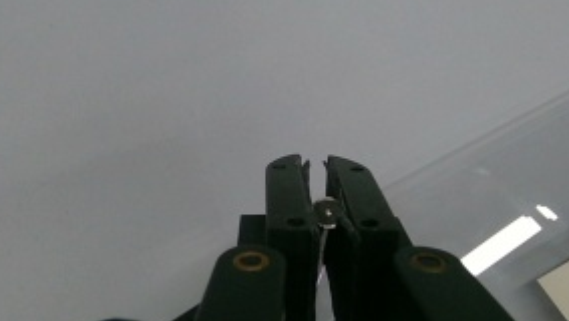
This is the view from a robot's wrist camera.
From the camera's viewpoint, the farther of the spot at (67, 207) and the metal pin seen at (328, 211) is the spot at (67, 207).
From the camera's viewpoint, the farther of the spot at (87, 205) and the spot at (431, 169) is the spot at (431, 169).
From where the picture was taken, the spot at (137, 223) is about fourteen centimetres away.
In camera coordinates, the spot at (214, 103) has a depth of fifteen centimetres.
